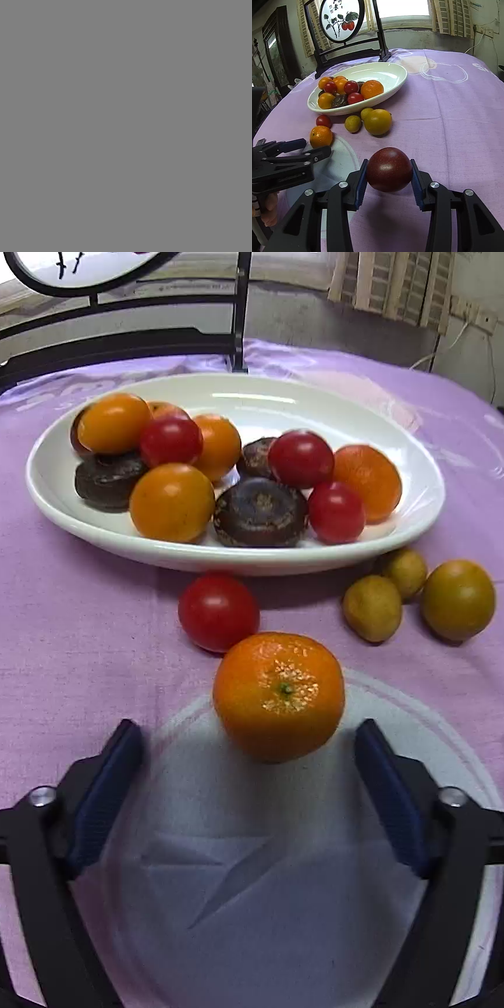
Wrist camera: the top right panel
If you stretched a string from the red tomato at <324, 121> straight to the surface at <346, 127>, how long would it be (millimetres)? 51 millimetres
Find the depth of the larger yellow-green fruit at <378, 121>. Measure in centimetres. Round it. 16 centimetres
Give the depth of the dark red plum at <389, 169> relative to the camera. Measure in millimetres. 88 millimetres
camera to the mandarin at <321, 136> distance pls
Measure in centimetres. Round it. 17 centimetres
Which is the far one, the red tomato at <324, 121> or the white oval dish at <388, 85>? The white oval dish
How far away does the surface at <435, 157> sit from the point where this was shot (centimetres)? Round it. 13 centimetres
